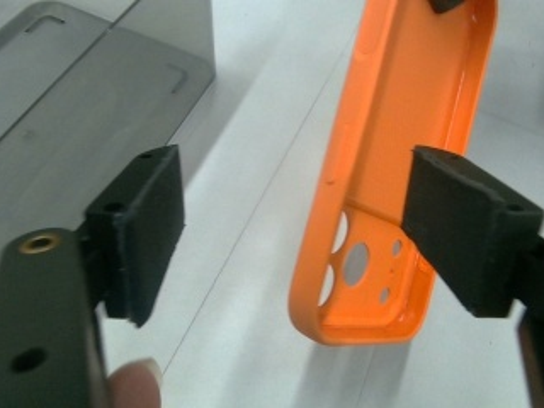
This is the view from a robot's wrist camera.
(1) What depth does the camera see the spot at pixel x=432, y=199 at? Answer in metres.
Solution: 0.099
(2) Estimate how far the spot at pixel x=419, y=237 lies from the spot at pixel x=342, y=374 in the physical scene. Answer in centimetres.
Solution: 11.2
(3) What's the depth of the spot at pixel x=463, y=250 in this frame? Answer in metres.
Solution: 0.087
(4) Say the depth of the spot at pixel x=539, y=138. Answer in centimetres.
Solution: 26.3
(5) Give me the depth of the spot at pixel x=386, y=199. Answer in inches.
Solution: 6.4
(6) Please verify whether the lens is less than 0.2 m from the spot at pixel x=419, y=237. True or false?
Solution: True.
